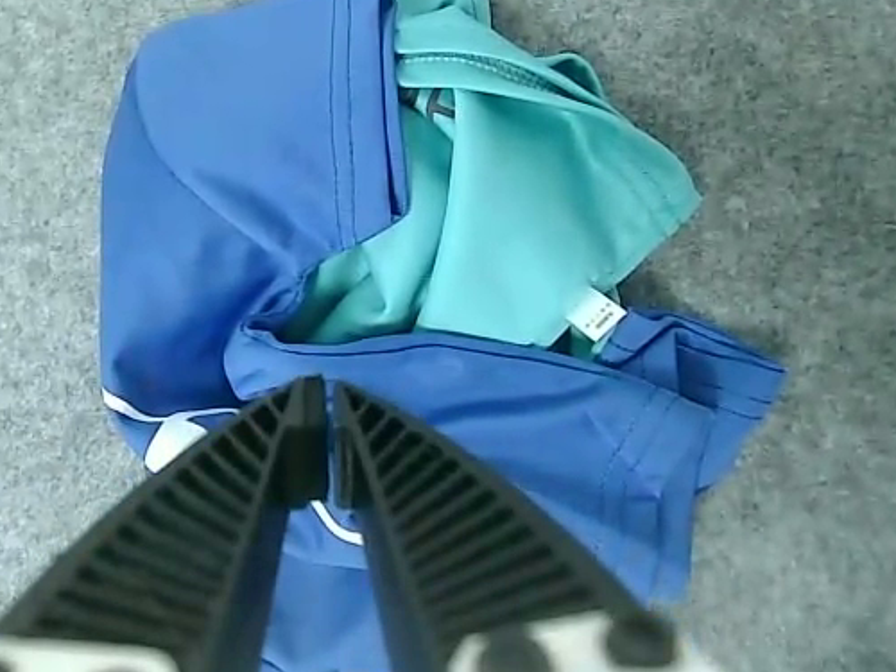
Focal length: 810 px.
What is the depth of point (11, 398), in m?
0.350
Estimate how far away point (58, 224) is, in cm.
35.1
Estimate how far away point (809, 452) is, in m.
0.266
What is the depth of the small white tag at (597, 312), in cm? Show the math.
Physical size ≈ 1.4 cm
Opposite edges: (582, 333), (608, 299)
Size in pixels = sqrt((608 - 582)^2 + (333 - 299)^2) = 43 px
Depth = focal length * physical size / size in pixels = 810 * 1.4 / 43 = 26.4 cm
